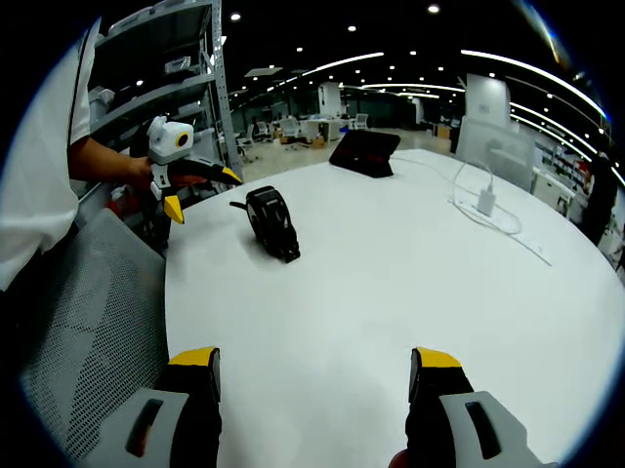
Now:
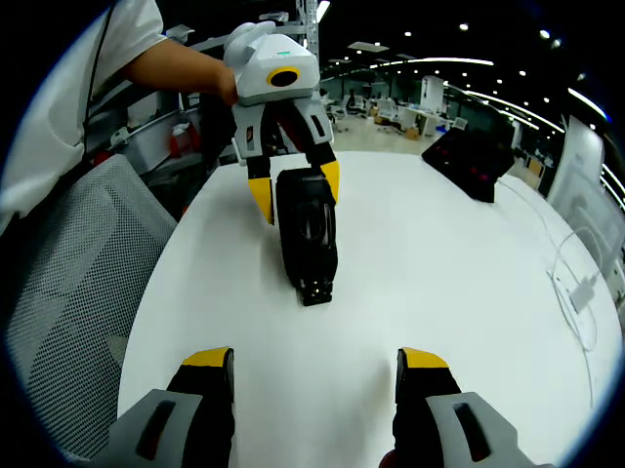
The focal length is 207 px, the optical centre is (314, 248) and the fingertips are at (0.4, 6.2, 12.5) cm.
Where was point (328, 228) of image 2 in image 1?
[286, 214]
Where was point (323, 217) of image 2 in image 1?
[282, 208]
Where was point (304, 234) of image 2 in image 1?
[276, 219]
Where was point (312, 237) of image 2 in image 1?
[280, 219]
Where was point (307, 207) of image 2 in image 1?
[272, 204]
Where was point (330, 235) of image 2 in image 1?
[288, 217]
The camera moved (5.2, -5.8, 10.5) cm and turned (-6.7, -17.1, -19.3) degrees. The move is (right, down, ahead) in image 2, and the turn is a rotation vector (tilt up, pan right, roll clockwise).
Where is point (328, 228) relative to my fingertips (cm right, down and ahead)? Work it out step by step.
Match in image 1: (286, 214)
Lens distortion: small
Corrected for the turn = (286, 214) rotated by (6.7, 17.1, 19.3) degrees = (365, 191)
Parallax in x = 365 − 328 = 37 px
Pixels from centre = 365 − 314 = 51 px
Depth = (focal length × move right − pixels from centre × move ahead) / parallax = (207 × 5.2 − 51 × 10.5) / 37 = (1076.4 − 535.5) / 37 = 540.9 / 37 = 14.6 cm
Right of the camera = (x − centre x) × depth / focal length = (328 − 314) × 14.6 / 207 = 1.0 cm
Down from the camera = (y − centre y) × depth / focal length = (228 − 248) × 14.6 / 207 = -1.4 cm
From the fingertips = (right, down, depth) − fingertips = (1.0, -1.4, 14.6) − (0.4, 6.2, 12.5) = (0.6, -7.6, 2.1) cm
Would closing now pinch that exact spot? no
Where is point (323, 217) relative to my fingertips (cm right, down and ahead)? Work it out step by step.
Match in image 1: (282, 208)
Lens distortion: small
Corrected for the turn = (282, 208) rotated by (6.7, 17.1, 19.3) degrees = (363, 184)
Parallax in x = 363 − 323 = 40 px
Pixels from centre = 363 − 314 = 49 px
Depth = (focal length × move right − pixels from centre × move ahead) / parallax = (207 × 5.2 − 49 × 10.5) / 40 = (1076.4 − 514.5) / 40 = 561.9 / 40 = 14.0 cm
Right of the camera = (x − centre x) × depth / focal length = (323 − 314) × 14.0 / 207 = 0.6 cm
Down from the camera = (y − centre y) × depth / focal length = (217 − 248) × 14.0 / 207 = -2.1 cm
From the fingertips = (right, down, depth) − fingertips = (0.6, -2.1, 14.0) − (0.4, 6.2, 12.5) = (0.2, -8.3, 1.5) cm
Would closing now pinch that exact spot? no
